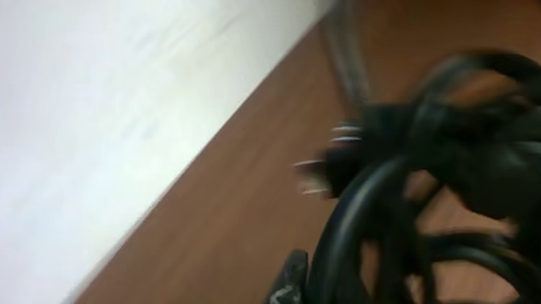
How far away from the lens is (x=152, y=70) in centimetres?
62.6

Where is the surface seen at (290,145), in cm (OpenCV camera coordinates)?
(3.3, -1.1, 66.6)

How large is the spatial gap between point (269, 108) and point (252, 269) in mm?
287

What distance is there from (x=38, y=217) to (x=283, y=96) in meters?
0.39

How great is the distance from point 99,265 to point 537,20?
764 millimetres

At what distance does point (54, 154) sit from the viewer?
1.859 ft

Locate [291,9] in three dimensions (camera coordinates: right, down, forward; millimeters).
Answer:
(41, -268, 791)

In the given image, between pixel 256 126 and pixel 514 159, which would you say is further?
pixel 256 126

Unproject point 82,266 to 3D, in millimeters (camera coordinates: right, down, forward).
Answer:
(-257, 157, 641)

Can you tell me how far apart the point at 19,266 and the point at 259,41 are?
0.48 metres

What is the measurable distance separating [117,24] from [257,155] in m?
0.27

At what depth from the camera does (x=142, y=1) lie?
1.925 ft

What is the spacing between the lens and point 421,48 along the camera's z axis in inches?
26.96

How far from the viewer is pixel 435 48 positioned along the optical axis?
26.46 inches

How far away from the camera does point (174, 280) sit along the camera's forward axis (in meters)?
0.60

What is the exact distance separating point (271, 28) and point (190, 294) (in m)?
0.46

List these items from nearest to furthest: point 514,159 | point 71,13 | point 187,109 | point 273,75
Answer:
point 514,159 < point 71,13 < point 187,109 < point 273,75

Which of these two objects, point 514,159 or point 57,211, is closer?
point 514,159

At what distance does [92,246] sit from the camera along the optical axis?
64.5 cm

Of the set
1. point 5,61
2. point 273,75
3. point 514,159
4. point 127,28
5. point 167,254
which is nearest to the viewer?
point 514,159

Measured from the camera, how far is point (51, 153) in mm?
564

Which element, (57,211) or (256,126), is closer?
(57,211)

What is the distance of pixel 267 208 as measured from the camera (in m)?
0.61
